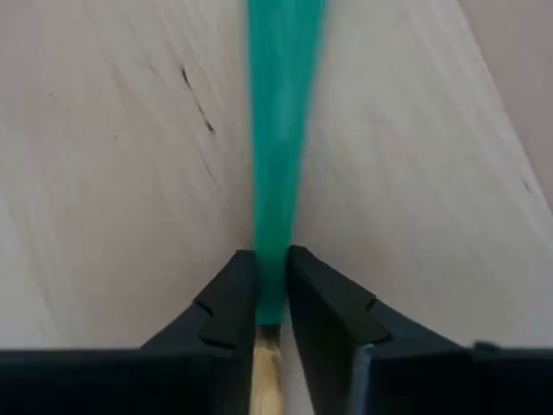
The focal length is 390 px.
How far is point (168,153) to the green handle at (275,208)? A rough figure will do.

1 in

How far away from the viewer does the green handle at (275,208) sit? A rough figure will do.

4 in

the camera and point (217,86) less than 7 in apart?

yes

